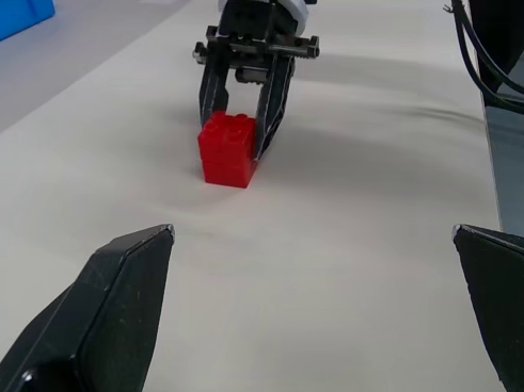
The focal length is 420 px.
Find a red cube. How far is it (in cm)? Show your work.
Location: (227, 150)
Opposite edges: (225, 112), (227, 185)
Size in pixels = sqrt((227 - 225)**2 + (185 - 112)**2) = 73 px
Real size ~ 5.0 cm
Depth = focal length * real size / size in pixels = 420 * 5.0 / 73 = 28.8 cm
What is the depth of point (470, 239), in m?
0.098
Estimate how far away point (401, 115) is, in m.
0.357
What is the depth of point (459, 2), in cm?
32.1
